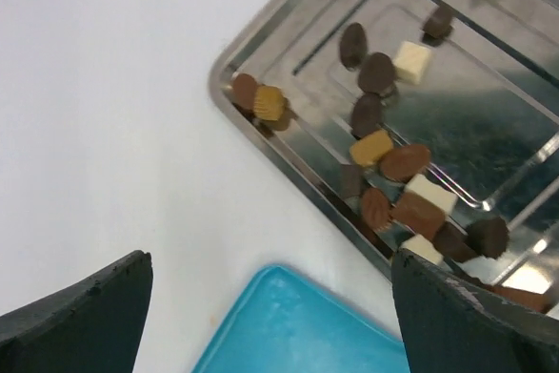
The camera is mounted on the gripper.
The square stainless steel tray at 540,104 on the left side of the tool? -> no
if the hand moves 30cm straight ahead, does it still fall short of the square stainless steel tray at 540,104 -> no
